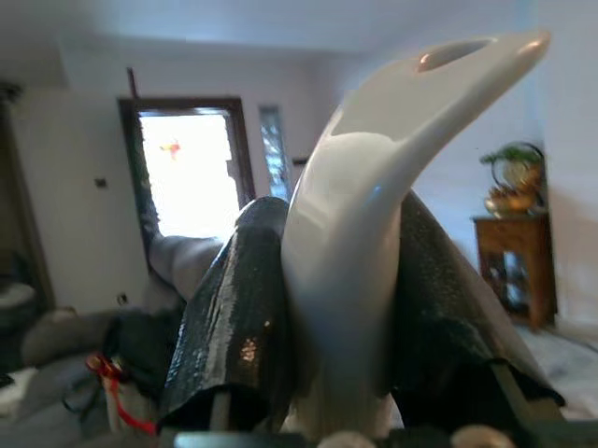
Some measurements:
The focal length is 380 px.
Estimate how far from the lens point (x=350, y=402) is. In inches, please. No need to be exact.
3

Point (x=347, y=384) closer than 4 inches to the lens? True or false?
true

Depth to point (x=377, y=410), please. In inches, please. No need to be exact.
3

